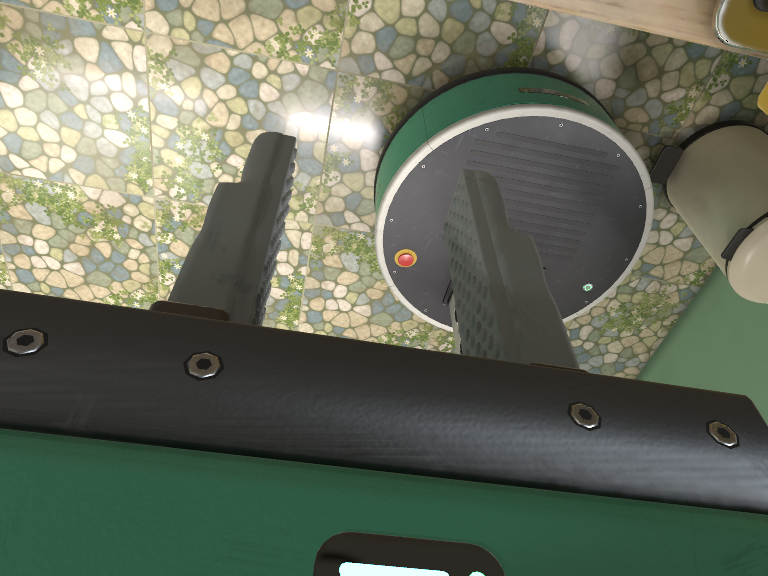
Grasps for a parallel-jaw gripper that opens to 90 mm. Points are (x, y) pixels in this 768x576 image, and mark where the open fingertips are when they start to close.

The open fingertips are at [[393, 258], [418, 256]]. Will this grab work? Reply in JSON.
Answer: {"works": true}

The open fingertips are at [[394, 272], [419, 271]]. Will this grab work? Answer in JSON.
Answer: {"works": false, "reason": "misses"}

